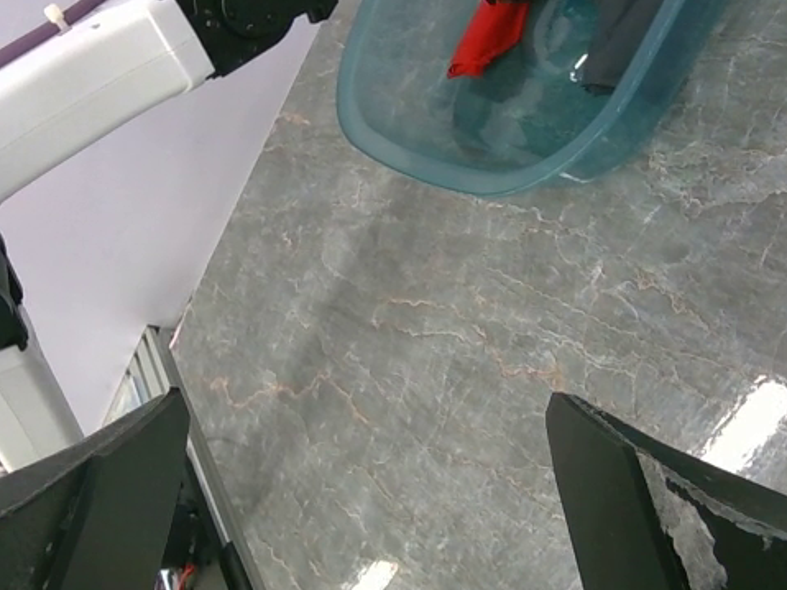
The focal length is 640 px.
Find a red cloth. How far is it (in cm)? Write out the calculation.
Position in the image: (497, 27)
Opposite edges: (467, 29), (508, 49)
Size in pixels = sqrt((508 - 467)**2 + (49 - 29)**2) = 46 px
Physical size ~ 3.2 cm
Depth = focal length * physical size / size in pixels = 640 * 3.2 / 46 = 44.5 cm
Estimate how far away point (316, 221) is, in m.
0.591
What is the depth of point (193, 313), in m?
0.757
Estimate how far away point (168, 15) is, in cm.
34.1
